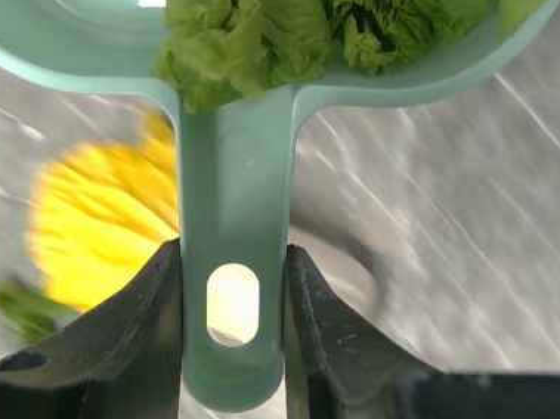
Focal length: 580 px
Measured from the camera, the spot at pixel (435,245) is 0.37 m away.
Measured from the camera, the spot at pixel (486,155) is 0.36 m away.
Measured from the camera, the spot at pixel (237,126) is 0.13 m away.
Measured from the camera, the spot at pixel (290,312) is 0.11 m away.
